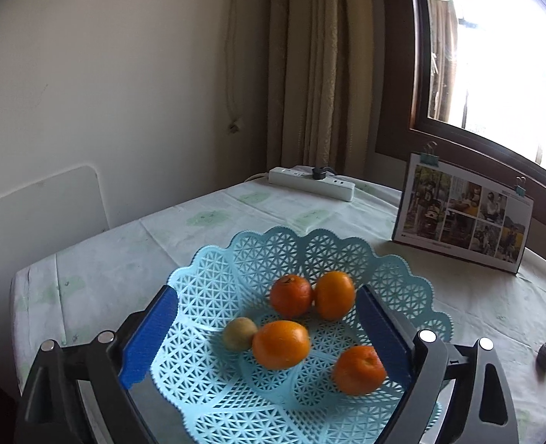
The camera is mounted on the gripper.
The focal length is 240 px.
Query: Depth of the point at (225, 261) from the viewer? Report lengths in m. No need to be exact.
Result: 0.21 meters
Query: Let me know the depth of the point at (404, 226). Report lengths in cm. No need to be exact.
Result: 32 centimeters
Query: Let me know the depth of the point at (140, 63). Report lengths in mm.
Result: 444 millimeters
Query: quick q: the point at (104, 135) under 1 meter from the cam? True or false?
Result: True
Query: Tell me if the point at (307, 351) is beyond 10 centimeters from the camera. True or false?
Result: True
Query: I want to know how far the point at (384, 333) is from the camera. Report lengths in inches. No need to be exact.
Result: 3 inches
